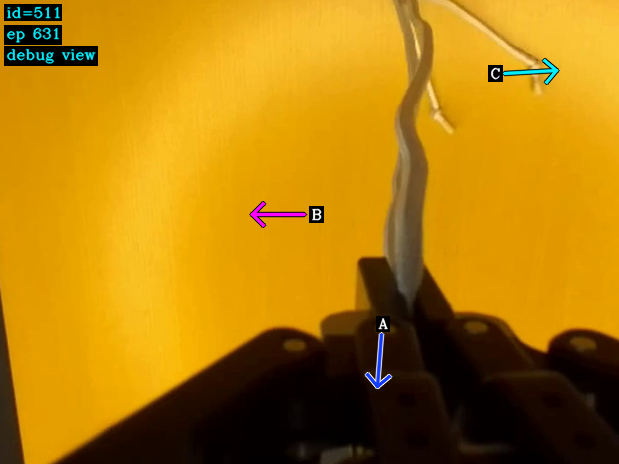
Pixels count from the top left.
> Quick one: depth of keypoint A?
10.3 cm
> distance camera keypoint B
69.9 cm
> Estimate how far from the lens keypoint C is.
57.5 cm
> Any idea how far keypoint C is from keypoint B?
32.8 cm
